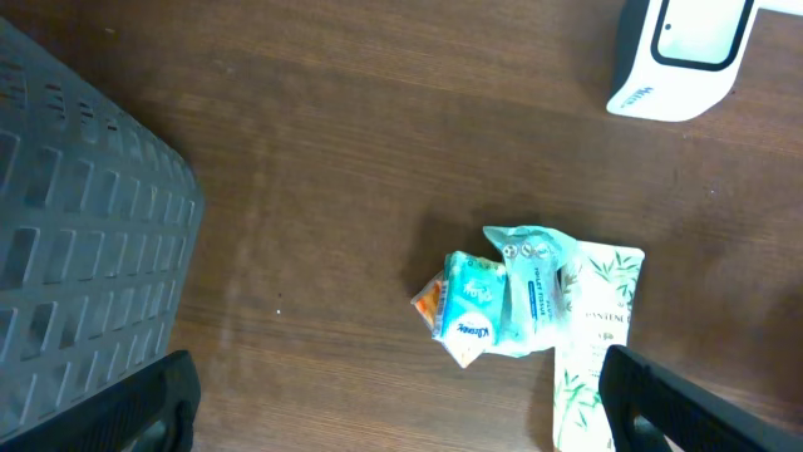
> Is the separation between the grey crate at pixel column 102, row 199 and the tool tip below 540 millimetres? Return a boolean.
True
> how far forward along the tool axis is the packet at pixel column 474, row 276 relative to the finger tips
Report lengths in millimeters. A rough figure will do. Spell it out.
Two hundred nineteen millimetres.
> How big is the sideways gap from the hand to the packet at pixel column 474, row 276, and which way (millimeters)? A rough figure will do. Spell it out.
Right by sixty-one millimetres.
